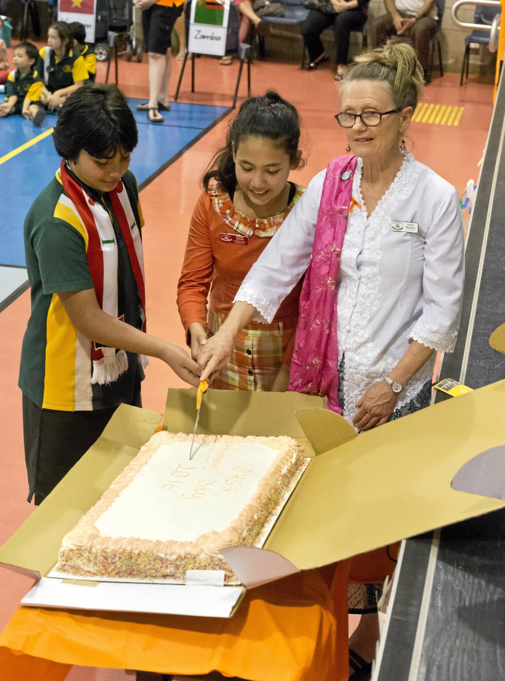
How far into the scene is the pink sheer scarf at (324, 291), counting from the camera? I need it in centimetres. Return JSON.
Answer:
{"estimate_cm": 283.3}
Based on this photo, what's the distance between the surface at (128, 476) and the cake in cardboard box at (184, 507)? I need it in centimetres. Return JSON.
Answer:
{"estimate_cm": 16.6}
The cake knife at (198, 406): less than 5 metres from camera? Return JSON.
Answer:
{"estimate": true}
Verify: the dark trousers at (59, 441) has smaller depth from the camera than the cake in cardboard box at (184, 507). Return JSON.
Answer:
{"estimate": false}
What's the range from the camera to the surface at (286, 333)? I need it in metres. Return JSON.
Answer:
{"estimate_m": 3.166}
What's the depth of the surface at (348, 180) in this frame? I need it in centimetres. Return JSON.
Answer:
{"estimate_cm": 284.4}
